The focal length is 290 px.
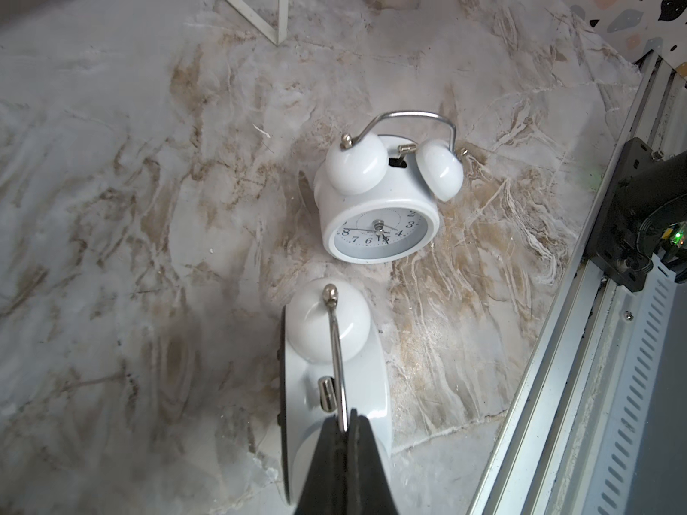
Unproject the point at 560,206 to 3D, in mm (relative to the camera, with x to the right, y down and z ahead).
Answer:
(242, -53, 320)

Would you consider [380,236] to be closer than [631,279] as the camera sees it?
Yes

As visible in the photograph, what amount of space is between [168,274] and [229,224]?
0.053 m

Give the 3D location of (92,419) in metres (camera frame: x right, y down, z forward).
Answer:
(-0.150, 0.091, 0.171)

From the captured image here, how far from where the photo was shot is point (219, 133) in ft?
0.800

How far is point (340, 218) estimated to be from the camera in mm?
173

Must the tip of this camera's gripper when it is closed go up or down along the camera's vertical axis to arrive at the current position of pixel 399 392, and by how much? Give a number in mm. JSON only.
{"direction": "down", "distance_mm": 44}

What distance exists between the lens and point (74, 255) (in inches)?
7.63

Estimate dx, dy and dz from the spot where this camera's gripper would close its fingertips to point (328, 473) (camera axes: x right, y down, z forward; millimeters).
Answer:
(-5, -6, -27)

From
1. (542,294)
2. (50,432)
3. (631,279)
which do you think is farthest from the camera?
(631,279)

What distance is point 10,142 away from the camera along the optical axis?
8.04 inches

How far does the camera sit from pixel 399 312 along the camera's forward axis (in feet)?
0.782

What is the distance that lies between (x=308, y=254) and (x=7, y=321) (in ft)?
0.614

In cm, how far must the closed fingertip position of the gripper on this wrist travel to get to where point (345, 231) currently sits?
12.3

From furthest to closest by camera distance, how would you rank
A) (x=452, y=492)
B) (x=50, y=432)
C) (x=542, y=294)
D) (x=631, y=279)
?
(x=631, y=279)
(x=542, y=294)
(x=452, y=492)
(x=50, y=432)

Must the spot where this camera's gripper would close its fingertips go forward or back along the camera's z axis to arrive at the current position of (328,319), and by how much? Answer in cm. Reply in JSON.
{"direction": "forward", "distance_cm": 2.2}

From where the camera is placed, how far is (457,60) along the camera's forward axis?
0.344 m

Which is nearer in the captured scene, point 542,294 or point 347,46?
point 542,294

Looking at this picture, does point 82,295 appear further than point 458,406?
No

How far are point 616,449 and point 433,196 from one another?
282mm

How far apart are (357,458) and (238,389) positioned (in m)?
0.149

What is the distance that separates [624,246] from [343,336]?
36.3 cm

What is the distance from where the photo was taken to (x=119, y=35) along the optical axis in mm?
247

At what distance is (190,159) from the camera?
23.1cm

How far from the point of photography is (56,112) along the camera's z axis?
8.56 inches

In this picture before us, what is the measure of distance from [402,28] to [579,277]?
321 mm

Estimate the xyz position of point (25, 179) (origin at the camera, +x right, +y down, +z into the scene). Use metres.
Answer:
(-0.215, -0.050, 0.200)
